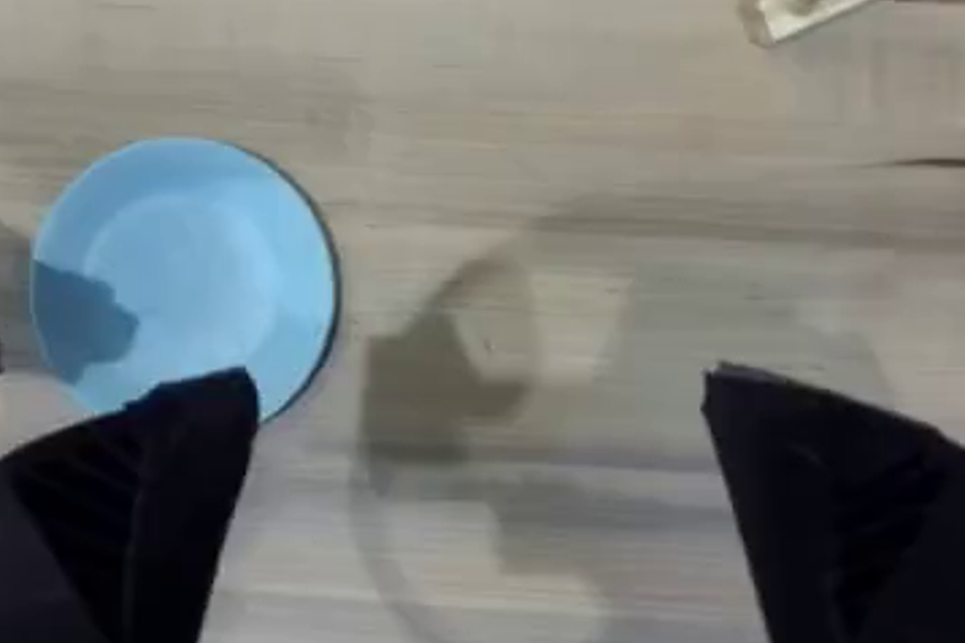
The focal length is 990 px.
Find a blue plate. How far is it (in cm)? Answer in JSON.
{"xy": [182, 282], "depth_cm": 37.3}
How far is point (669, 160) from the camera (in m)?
0.37
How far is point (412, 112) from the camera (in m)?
0.37
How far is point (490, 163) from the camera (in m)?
0.37
